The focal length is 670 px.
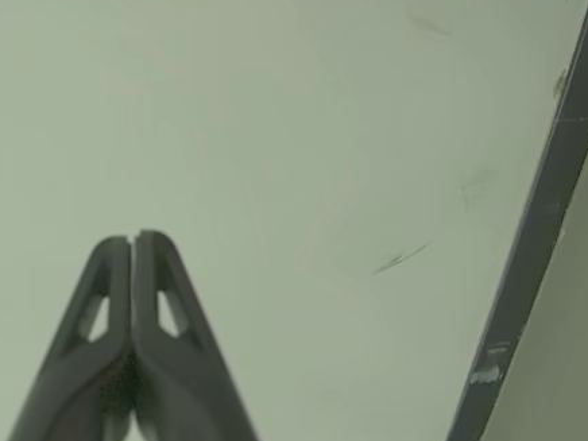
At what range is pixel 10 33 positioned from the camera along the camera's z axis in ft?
1.485

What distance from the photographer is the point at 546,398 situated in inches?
30.51

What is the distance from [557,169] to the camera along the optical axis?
0.708 m

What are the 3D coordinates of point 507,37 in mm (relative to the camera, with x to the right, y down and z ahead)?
(176, -157, 644)

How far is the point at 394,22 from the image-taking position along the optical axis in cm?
58.7

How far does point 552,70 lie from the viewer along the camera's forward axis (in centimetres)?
68.0

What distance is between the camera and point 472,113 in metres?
0.651

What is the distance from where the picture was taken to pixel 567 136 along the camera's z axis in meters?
0.694

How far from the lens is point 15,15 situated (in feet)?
1.475

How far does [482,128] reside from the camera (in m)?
0.659
